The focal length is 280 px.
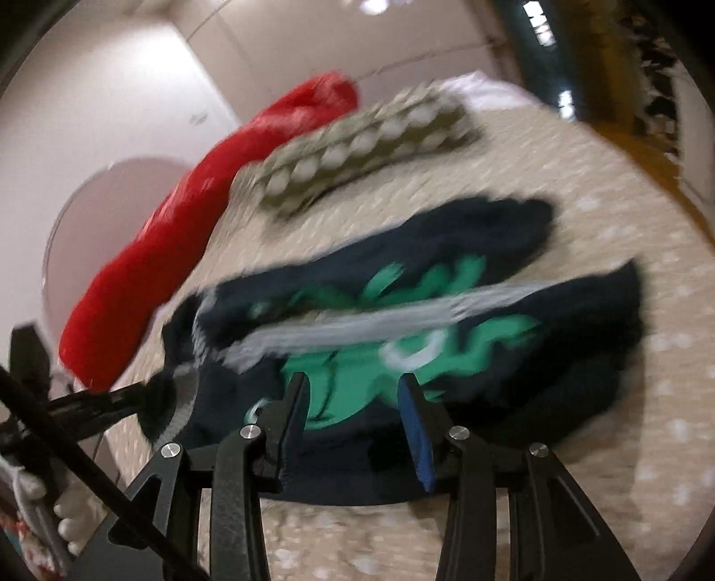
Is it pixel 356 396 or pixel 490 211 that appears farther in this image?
pixel 490 211

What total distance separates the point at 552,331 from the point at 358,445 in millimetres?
115

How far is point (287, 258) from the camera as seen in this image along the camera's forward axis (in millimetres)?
347

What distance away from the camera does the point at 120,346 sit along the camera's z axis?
43.1 centimetres

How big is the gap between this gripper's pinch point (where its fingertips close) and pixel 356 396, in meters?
0.03

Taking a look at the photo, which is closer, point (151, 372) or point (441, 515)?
point (441, 515)

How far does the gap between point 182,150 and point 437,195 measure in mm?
2042

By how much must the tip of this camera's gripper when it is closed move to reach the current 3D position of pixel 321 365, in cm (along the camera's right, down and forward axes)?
(-2.3, 0.4, 5.7)

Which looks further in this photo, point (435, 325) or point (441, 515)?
point (435, 325)

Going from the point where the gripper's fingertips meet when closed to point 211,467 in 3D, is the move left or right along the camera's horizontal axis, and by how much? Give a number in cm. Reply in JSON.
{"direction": "left", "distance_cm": 4.3}

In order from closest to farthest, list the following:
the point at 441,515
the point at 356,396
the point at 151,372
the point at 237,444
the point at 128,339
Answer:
1. the point at 237,444
2. the point at 441,515
3. the point at 356,396
4. the point at 151,372
5. the point at 128,339

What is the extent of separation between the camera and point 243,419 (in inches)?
6.83

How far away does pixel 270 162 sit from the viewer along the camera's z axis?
408 millimetres

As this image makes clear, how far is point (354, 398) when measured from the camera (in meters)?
0.16

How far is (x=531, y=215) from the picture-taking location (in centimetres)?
16.9

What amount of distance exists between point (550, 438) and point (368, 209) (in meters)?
0.31

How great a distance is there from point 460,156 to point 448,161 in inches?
0.83

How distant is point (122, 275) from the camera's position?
437 millimetres

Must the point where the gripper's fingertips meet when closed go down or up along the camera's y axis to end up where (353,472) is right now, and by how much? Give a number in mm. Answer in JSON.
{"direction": "down", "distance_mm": 51}

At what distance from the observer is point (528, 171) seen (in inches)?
8.95

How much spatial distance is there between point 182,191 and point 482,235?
2.269ft

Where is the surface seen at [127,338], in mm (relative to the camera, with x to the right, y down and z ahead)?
(-493, 70, 448)

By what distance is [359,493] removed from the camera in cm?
12.0

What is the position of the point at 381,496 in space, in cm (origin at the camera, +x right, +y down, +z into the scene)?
(1.5, 9.6, 11.5)

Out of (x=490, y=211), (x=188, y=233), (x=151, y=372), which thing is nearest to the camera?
(x=490, y=211)

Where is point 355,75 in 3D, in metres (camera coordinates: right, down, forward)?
(0.025, -1.694, 1.485)
